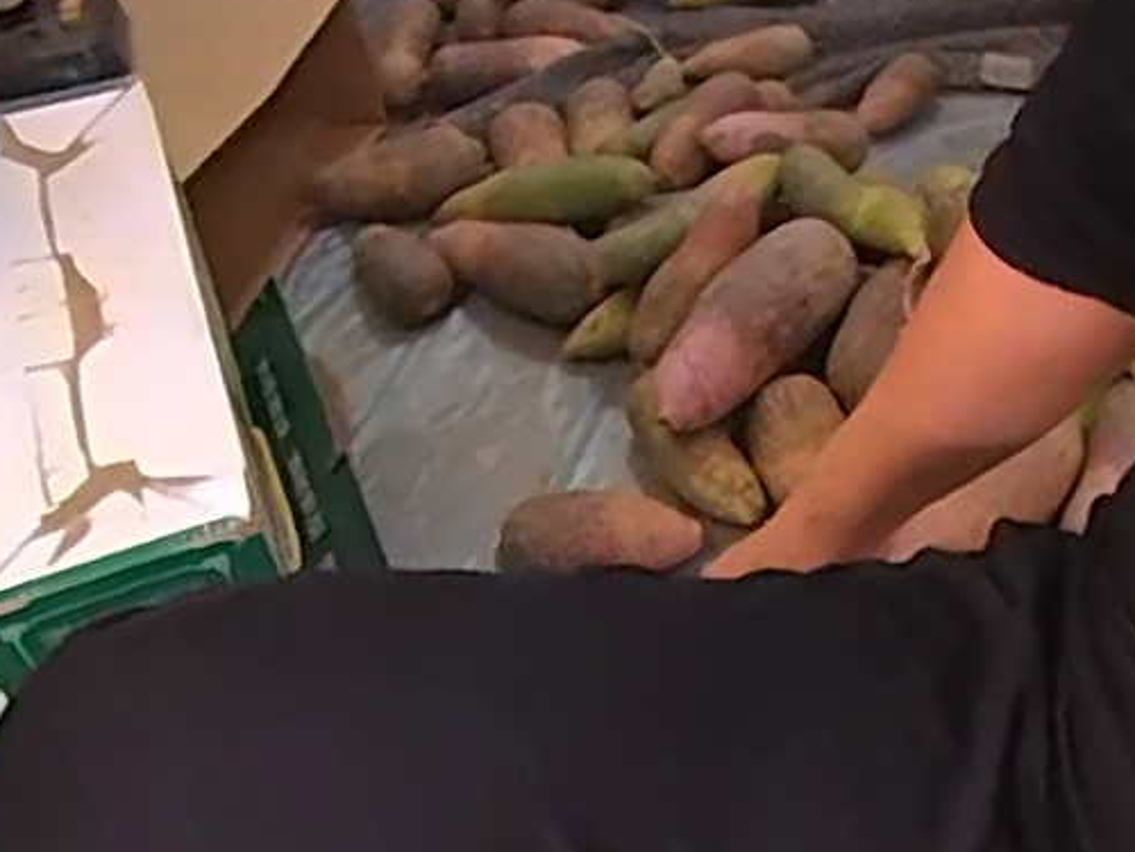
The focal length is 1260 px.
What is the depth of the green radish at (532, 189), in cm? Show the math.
Edge pixels: (442, 204), (657, 186)
Physical span ≈ 19.0 cm
Span in pixels = √((657 − 442)² + (204 − 186)²) = 216 px
Depth = focal length × physical span ÷ span in pixels = 1260 × 19.0 ÷ 216 = 110.8 cm
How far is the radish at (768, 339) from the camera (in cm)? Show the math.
Edge pixels: (659, 416), (842, 234)
Physical span ≈ 18.7 cm
Span in pixels = √((842 − 659)² + (416 − 234)²) = 258 px
Depth = focal length × physical span ÷ span in pixels = 1260 × 18.7 ÷ 258 = 91.3 cm
